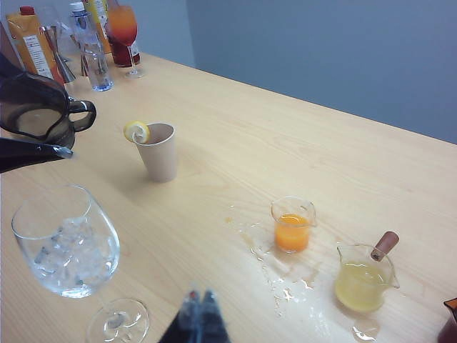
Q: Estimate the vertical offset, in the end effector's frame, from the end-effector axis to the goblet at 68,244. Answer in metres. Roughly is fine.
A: 0.13 down
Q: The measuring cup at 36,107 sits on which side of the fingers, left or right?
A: left
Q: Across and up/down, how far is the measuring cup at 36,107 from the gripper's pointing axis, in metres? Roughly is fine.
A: 0.17 left, 0.02 down
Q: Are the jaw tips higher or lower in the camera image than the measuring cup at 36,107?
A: Lower.
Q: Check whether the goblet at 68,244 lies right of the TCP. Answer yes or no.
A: No.
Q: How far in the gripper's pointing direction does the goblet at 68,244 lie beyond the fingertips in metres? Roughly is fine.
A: 0.15
